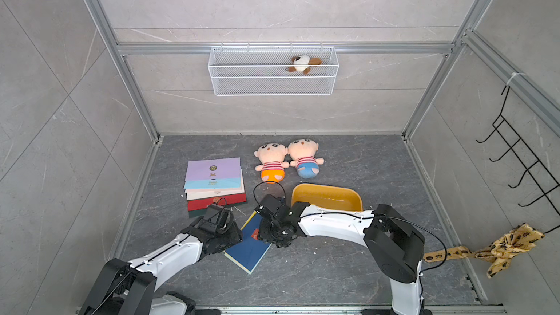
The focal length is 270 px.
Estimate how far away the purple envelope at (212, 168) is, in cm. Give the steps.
Endpoints: (185, 170), (239, 166)
Actual size: about 22.5 cm
Size in the image = sqrt((239 - 185)^2 + (170 - 166)^2) = 54 px
Depth = focal length * actual size / size in the image = 270 * 22.5 / 54 = 112.5 cm
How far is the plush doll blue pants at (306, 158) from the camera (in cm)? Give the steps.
Endpoints: (306, 138), (306, 178)
Actual size: about 16.6 cm
Size in the image = 178 - 138 = 40 px
Depth = focal length * actual size / size in the image = 270 * 16.6 / 40 = 112.0 cm
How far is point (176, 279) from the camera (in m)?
0.83
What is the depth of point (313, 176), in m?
1.04
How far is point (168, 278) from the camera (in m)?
0.53
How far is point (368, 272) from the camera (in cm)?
84.3
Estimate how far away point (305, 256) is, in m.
0.88
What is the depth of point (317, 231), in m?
0.62
